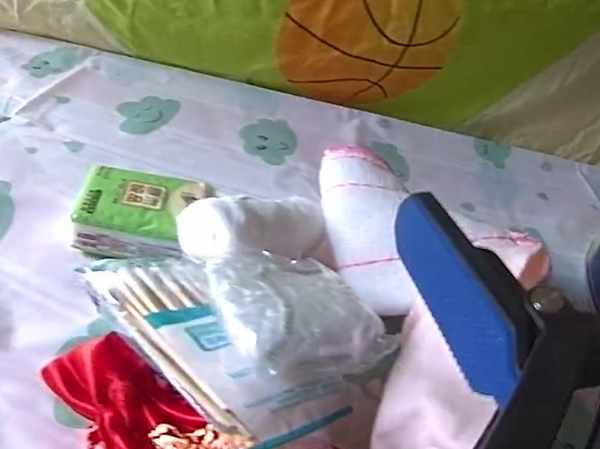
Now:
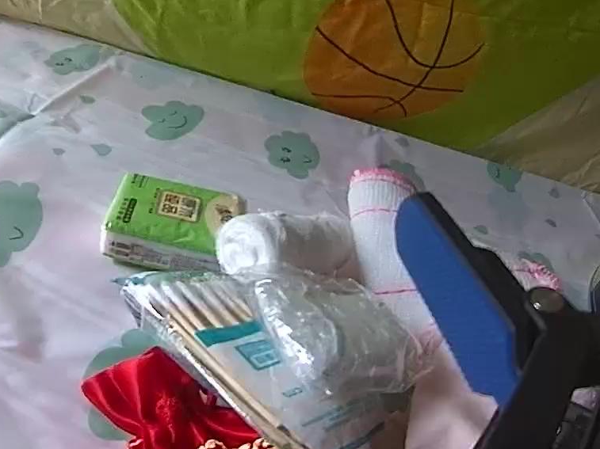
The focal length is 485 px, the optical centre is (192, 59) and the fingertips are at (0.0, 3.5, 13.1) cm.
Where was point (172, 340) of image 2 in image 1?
[125, 324]
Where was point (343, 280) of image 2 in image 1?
[304, 260]
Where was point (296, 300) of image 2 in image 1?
[246, 279]
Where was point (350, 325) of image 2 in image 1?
[301, 304]
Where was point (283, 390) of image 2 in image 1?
[230, 371]
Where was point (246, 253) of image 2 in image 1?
[205, 236]
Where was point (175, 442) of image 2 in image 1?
[129, 426]
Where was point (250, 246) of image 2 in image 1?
[209, 229]
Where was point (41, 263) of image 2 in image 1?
[12, 257]
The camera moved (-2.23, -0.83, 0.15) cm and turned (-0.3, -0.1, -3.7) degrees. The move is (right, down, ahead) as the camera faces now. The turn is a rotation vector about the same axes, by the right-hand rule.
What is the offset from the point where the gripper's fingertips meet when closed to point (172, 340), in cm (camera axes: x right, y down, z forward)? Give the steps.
Same point in image 1: (125, 324)
Lens distortion: too large to triangulate
Estimated depth: about 15.0 cm
Right of the camera: about -0.7 cm
Down from the camera: about 9.9 cm
From the fingertips = (right, down, depth) - fingertips = (-0.7, 9.9, 15.0) - (0.0, 3.5, 13.1) = (-0.7, 6.4, 1.9) cm
Is that point where the fingertips would close? no
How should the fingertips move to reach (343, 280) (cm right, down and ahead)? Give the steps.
Same point in image 1: (304, 260)
Lens distortion: too large to triangulate
Estimated depth: about 17.8 cm
Right of the camera: about 6.2 cm
Down from the camera: about 9.1 cm
From the fingertips = (right, down, depth) - fingertips = (6.2, 9.1, 17.8) - (0.0, 3.5, 13.1) = (6.2, 5.6, 4.7) cm
Is that point where the fingertips would close? no
